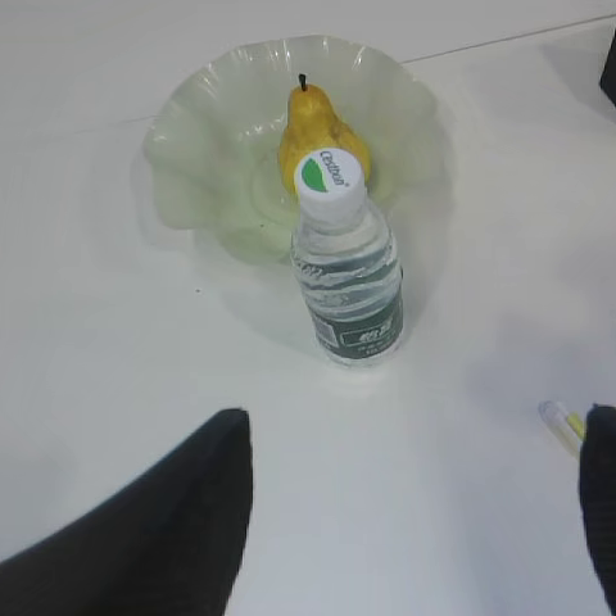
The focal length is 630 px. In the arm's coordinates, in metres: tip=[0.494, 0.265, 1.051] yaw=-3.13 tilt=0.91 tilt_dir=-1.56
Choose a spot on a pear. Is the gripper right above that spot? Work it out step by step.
Pear: at (311, 122)
Where the gripper would land: (409, 594)
Gap right in the image ≈ -0.069 m
Gap up in the image ≈ 0.288 m
Image right, in the arm's axes = (cos(yaw), sin(yaw)) = (cos(-3.13), sin(-3.13)) = (-1.000, -0.012)
Image up, in the arm's axes = (-sin(yaw), cos(yaw)) = (0.012, -1.000)
Move = gap right × image right + gap up × image up = -0.069 × (-1.000, -0.012) + 0.288 × (0.012, -1.000) = (0.072, -0.287) m
Goal = tip + move = (0.494, 0.265) + (0.072, -0.287) = (0.566, -0.022) m
Length of the move = √(0.072² + (-0.287)²) = 0.296 m
Lined up (within 0.02 m)? 0.296 ≥ 0.02, so no
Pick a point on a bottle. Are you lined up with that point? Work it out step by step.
Bottle: at (349, 270)
Where the gripper would land: (409, 594)
Gap right in the image ≈ -0.031 m
Gap up in the image ≈ 0.138 m
Image right, in the arm's axes = (cos(yaw), sin(yaw)) = (cos(-3.13), sin(-3.13)) = (-1.000, -0.012)
Image up, in the arm's axes = (-sin(yaw), cos(yaw)) = (0.012, -1.000)
Move = gap right × image right + gap up × image up = -0.031 × (-1.000, -0.012) + 0.138 × (0.012, -1.000) = (0.033, -0.138) m
Goal = tip + move = (0.494, 0.265) + (0.033, -0.138) = (0.527, 0.127) m
Length of the move = √(0.033² + (-0.138)²) = 0.142 m
Lined up (within 0.02 m)? 0.142 ≥ 0.02, so no
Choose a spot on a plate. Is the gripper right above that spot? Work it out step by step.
Plate: at (199, 168)
Where the gripper would land: (409, 594)
Gap right in the image ≈ -0.163 m
Gap up in the image ≈ 0.293 m
Image right, in the arm's axes = (cos(yaw), sin(yaw)) = (cos(-3.13), sin(-3.13)) = (-1.000, -0.012)
Image up, in the arm's axes = (-sin(yaw), cos(yaw)) = (0.012, -1.000)
Move = gap right × image right + gap up × image up = -0.163 × (-1.000, -0.012) + 0.293 × (0.012, -1.000) = (0.167, -0.291) m
Goal = tip + move = (0.494, 0.265) + (0.167, -0.291) = (0.661, -0.026) m
Length of the move = √(0.167² + (-0.291)²) = 0.336 m
Lined up (within 0.02 m)? 0.336 ≥ 0.02, so no
